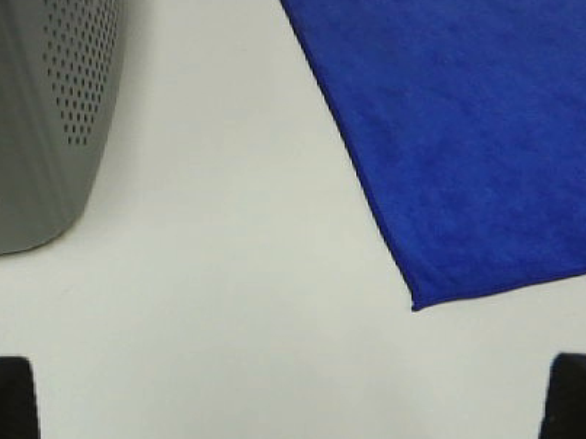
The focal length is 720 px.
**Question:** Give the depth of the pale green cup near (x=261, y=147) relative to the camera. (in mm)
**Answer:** not in view

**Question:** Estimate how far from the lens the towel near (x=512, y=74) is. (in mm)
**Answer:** 563 millimetres

